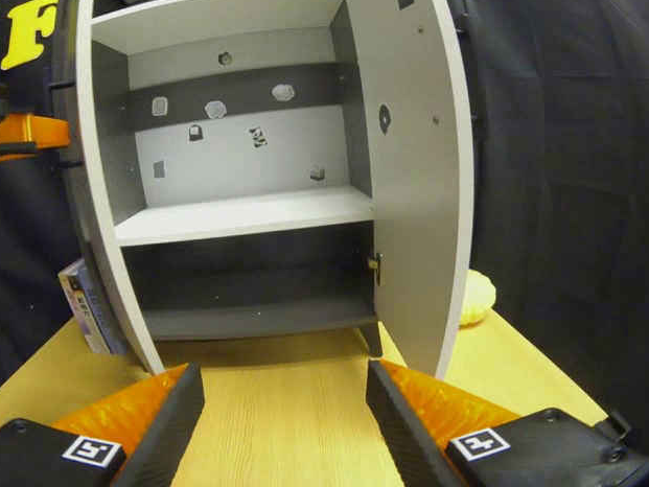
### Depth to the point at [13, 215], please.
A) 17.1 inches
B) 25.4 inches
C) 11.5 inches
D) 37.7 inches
B) 25.4 inches

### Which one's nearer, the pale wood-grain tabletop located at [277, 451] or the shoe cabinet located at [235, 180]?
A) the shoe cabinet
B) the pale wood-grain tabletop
B) the pale wood-grain tabletop

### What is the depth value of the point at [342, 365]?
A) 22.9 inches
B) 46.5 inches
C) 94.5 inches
A) 22.9 inches

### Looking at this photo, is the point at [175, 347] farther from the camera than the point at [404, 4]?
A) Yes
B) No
A) Yes

